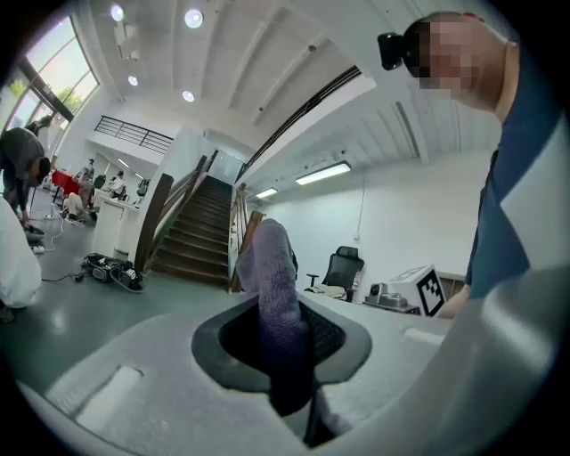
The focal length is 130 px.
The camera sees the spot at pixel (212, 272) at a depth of 199 cm.
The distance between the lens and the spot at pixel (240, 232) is 257 cm.
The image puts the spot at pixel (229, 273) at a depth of 209 cm.
